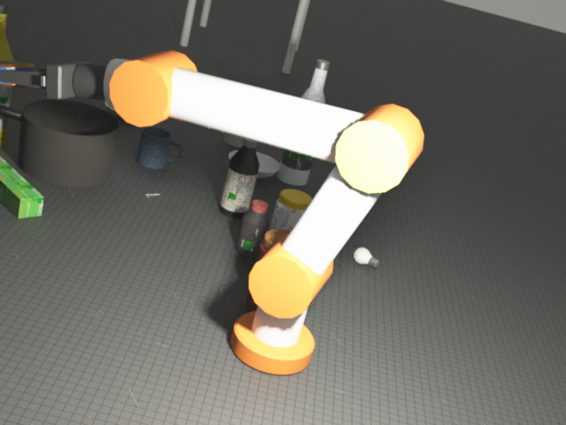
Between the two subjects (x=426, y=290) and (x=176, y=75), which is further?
(x=426, y=290)

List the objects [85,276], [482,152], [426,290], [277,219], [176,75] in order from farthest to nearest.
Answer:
[482,152]
[426,290]
[277,219]
[85,276]
[176,75]

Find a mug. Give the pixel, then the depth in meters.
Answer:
[156,148], 1.785 meters

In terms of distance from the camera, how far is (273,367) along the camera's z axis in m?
1.209

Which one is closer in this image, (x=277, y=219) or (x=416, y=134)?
(x=416, y=134)

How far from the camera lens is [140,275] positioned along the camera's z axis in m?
1.383

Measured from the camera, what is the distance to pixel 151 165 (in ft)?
5.911

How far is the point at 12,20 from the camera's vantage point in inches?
102.71

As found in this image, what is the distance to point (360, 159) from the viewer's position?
1060 millimetres

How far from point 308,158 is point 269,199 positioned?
163mm

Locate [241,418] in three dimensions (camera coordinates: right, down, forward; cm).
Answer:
(-5.8, 28.7, 110.9)

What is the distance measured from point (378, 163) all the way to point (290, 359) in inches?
13.69

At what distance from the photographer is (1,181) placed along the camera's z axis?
148.4 centimetres

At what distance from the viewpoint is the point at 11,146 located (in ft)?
5.675

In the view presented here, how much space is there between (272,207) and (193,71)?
0.617 meters

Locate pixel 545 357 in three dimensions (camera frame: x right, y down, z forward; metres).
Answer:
(0.485, 0.268, 1.470)

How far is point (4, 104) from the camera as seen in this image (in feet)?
5.485

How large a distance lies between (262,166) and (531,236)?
2.303ft
